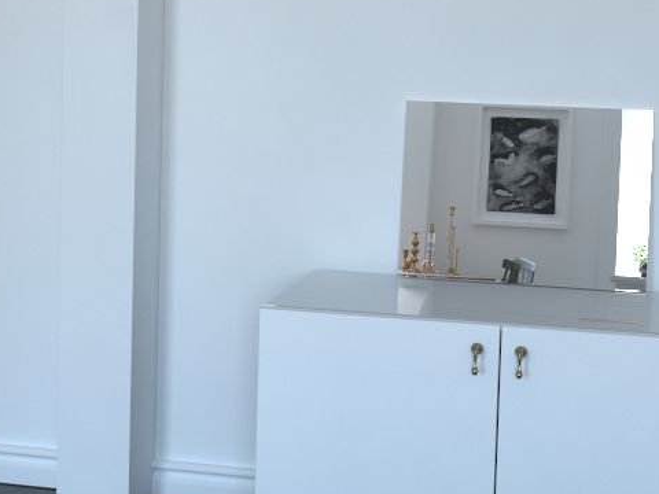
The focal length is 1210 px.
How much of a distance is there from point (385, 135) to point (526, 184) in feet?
1.42

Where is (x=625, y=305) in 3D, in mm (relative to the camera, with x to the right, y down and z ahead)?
(2069, 407, 8428)

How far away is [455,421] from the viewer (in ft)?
9.76

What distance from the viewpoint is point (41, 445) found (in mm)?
3890

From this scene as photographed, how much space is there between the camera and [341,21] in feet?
11.3

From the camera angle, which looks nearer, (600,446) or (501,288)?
(600,446)

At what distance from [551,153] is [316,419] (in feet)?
3.24

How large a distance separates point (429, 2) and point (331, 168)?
0.56 m

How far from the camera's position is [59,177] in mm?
3743

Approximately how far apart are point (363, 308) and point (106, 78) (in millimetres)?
4110

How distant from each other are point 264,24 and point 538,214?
97 centimetres

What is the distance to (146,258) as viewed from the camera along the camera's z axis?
3601 mm

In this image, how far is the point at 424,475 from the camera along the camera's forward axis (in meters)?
3.01

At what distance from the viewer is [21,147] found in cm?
376

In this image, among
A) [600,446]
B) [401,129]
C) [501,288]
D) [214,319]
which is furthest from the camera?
[501,288]

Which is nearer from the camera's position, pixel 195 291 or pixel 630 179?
pixel 630 179

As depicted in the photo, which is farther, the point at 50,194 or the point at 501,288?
the point at 501,288

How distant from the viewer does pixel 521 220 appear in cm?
338

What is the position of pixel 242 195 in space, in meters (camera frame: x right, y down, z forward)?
(-0.26, -0.15, 3.61)

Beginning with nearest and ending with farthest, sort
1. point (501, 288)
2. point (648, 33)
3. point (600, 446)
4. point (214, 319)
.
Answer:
1. point (600, 446)
2. point (648, 33)
3. point (214, 319)
4. point (501, 288)

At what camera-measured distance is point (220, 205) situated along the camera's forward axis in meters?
3.63

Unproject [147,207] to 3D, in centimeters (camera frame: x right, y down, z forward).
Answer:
(-53, -12, 358)

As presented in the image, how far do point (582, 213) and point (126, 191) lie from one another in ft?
4.23
